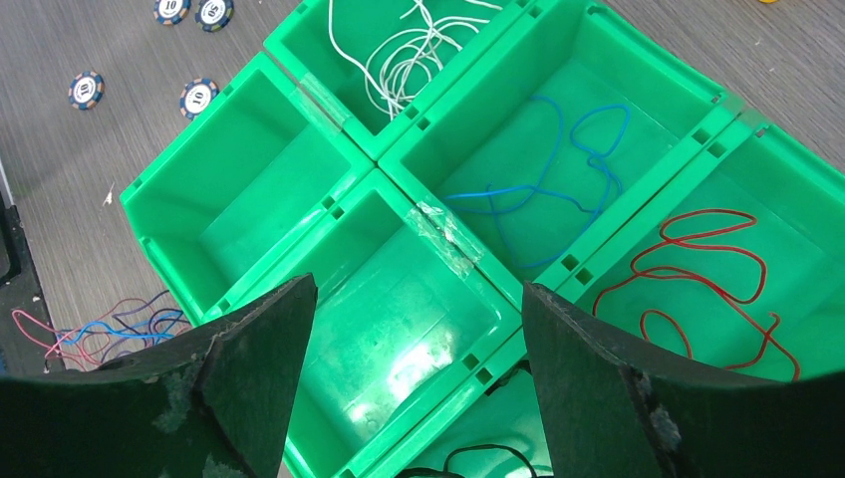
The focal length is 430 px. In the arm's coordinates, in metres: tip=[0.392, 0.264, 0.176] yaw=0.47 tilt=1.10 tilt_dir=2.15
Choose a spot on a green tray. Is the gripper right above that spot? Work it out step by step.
Green tray: at (250, 174)
Where the gripper would land: (469, 309)
Gap right in the image ≈ -0.176 m
Gap up in the image ≈ 0.111 m
Image right, in the arm's axes = (cos(yaw), sin(yaw)) = (cos(0.47), sin(0.47)) = (0.892, 0.453)
Image up, in the arm's axes = (-sin(yaw), cos(yaw)) = (-0.453, 0.892)
Move = gap right * image right + gap up * image up = -0.176 * (0.892, 0.453) + 0.111 * (-0.453, 0.892) = (-0.207, 0.019) m
New position = tip + move = (0.392, 0.264) + (-0.207, 0.019) = (0.185, 0.283) m
Length of the move = sqrt((-0.207)^2 + 0.019^2) = 0.208 m
Lined up (within 0.02 m)? 0.208 >= 0.02, so no
